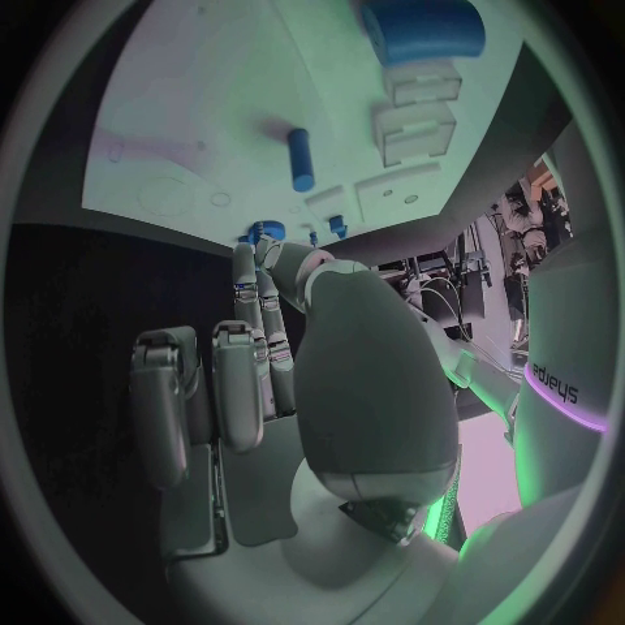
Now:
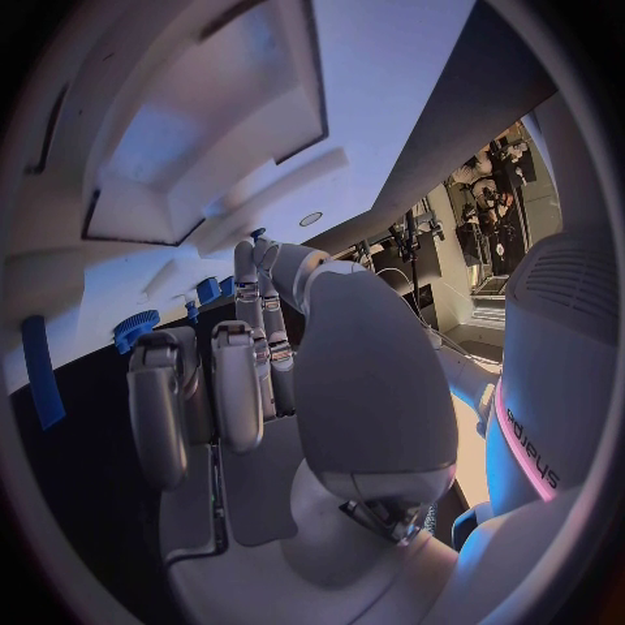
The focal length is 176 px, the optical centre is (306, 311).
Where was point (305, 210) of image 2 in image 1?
[412, 190]
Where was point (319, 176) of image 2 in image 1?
[427, 171]
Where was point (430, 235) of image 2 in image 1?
[478, 274]
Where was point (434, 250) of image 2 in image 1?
[480, 290]
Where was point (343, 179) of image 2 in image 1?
[435, 177]
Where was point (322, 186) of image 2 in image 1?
[426, 177]
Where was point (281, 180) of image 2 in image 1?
[411, 167]
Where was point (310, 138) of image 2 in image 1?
[439, 151]
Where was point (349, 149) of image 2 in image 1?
[441, 163]
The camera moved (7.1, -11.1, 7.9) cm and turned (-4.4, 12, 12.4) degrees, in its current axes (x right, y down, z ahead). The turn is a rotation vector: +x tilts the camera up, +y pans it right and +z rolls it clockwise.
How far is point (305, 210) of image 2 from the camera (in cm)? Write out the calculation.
Same point in image 1: (412, 190)
Lens distortion: too large to triangulate
Estimated depth: about 12.8 cm
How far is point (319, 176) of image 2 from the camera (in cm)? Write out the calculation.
Same point in image 1: (427, 171)
Lens distortion: too large to triangulate
Estimated depth: about 8.9 cm
